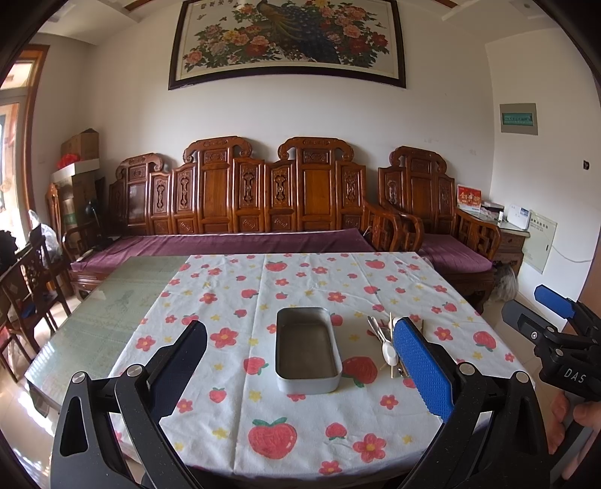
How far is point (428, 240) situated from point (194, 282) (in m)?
1.410

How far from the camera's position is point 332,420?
324mm

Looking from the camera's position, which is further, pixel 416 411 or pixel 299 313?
pixel 299 313

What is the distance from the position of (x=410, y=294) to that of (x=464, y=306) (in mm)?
198

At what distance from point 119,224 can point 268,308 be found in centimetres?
171.4

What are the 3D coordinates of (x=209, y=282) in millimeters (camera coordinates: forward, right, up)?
(738, -307, -89)

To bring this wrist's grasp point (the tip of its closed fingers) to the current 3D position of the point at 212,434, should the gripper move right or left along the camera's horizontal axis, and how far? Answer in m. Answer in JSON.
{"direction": "left", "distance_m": 0.148}

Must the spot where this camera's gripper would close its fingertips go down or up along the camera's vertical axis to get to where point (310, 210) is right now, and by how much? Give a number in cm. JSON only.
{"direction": "up", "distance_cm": 34.6}

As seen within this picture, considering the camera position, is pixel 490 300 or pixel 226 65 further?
pixel 490 300

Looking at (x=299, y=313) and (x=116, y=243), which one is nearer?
(x=299, y=313)

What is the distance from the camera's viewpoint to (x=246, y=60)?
1183mm

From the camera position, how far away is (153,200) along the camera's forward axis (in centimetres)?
148.4

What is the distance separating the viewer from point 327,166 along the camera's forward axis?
4.902 feet

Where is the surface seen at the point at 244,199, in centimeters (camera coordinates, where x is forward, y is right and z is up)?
(151.7, -38.1, 38.8)

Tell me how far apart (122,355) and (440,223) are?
2.001 meters

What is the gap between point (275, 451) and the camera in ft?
0.880

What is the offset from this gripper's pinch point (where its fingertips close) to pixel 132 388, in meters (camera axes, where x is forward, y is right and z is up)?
(-0.077, -0.057, -0.011)

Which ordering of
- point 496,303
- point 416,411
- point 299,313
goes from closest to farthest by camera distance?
point 416,411 → point 299,313 → point 496,303

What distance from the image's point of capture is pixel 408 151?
1465 millimetres

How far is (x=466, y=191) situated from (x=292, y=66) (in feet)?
5.514

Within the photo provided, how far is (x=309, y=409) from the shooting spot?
348mm

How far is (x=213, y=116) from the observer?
4.478 feet

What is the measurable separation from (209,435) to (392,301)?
1.946 ft

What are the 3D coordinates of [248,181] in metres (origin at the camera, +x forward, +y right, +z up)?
(1.499, -0.356, 0.509)

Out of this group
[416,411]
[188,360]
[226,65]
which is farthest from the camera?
[226,65]

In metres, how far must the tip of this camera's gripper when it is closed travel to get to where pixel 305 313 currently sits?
0.431

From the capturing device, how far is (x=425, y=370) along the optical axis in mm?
77
